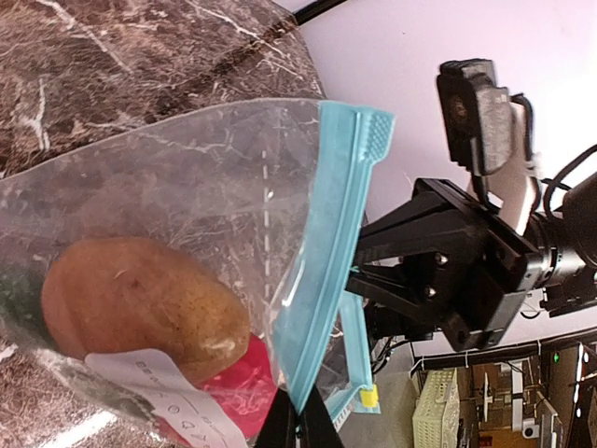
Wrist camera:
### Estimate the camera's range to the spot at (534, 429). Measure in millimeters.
Its depth is about 540 mm.

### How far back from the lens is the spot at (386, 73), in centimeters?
Roughly 69.7 cm.

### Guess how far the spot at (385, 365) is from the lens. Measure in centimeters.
Around 63.6 cm.

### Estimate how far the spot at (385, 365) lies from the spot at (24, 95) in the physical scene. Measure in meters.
About 0.748 m apart.

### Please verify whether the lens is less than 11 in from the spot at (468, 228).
yes

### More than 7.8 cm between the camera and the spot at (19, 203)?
yes

